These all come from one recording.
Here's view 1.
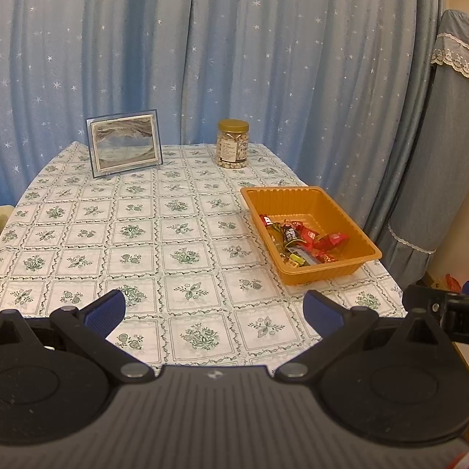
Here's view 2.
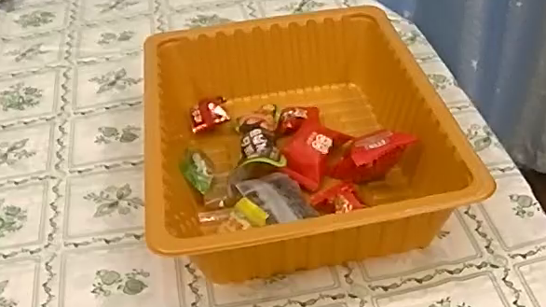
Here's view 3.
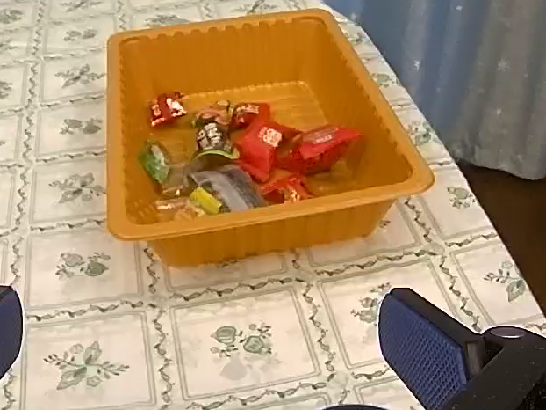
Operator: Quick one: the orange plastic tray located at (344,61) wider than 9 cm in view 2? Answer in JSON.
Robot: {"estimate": true}
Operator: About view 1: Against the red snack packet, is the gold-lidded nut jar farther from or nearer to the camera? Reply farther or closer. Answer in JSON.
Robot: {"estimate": "farther"}
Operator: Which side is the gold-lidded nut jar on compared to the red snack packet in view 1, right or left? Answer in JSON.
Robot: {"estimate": "left"}
